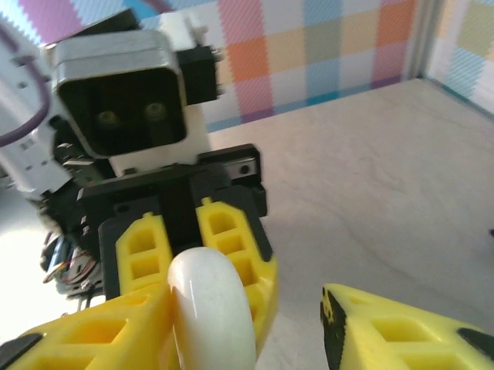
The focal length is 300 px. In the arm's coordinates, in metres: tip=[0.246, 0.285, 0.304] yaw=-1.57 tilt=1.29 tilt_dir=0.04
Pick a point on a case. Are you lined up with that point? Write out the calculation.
Case: pixel (212, 309)
Going straight down, the gripper lands at: (248, 300)
Gap right in the image ≈ -0.008 m
Gap up in the image ≈ -0.008 m
Image right, in the arm's axes = (cos(yaw), sin(yaw)) = (cos(-1.57), sin(-1.57)) = (0.001, -1.000)
Image up, in the arm's axes = (-sin(yaw), cos(yaw)) = (1.000, 0.001)
Move = gap right × image right + gap up × image up = -0.008 × (0.001, -1.000) + (-0.008) × (1.000, 0.001) = (-0.008, 0.008) m
New position = tip + move = (0.246, 0.285) + (-0.008, 0.008) = (0.238, 0.293) m
Length of the move = √((-0.008)² + 0.008²) = 0.011 m
Lined up (within 0.02 m)? 0.011 < 0.02, so yes
